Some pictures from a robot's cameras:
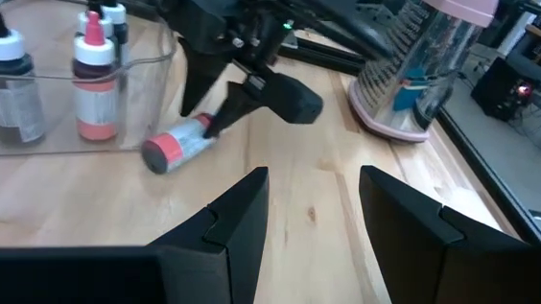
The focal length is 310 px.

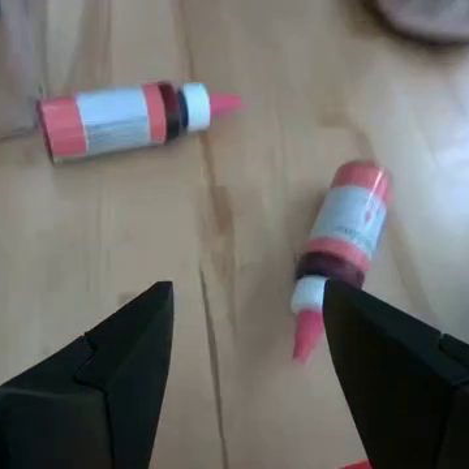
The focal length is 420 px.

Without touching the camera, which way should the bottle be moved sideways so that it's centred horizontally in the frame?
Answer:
left
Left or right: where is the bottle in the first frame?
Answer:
left
